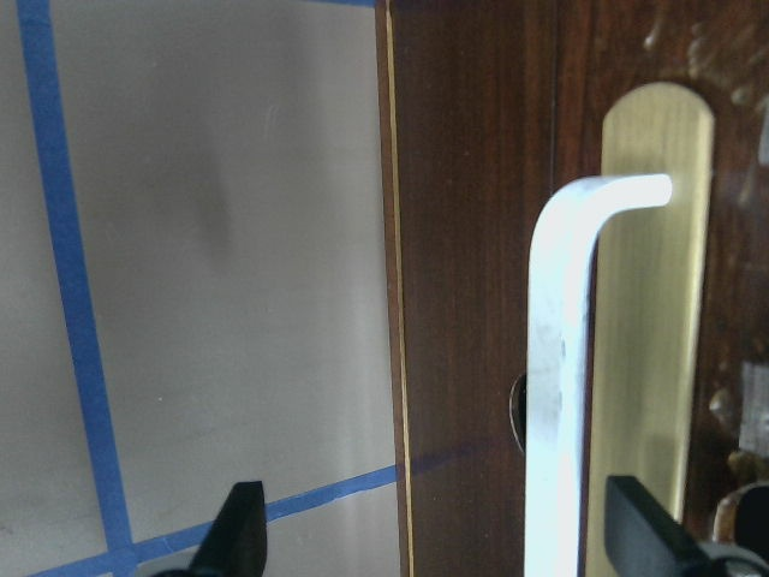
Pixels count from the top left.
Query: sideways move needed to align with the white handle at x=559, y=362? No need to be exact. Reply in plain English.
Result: Roughly 0.03 m to the right for the white handle at x=559, y=362.
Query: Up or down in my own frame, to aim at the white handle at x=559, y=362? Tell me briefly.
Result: Up, in the camera frame.
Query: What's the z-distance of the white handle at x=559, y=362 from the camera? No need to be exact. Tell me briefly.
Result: Around 0.13 m.
